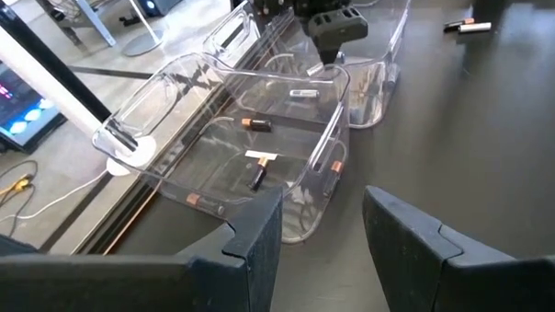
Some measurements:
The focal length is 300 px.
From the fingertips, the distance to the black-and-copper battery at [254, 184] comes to 10.1 in.
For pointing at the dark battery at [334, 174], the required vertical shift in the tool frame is down.
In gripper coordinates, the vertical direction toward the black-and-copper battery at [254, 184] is down.
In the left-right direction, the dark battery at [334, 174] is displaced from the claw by 1.2 in right.
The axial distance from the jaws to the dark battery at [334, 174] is 8.1 in.
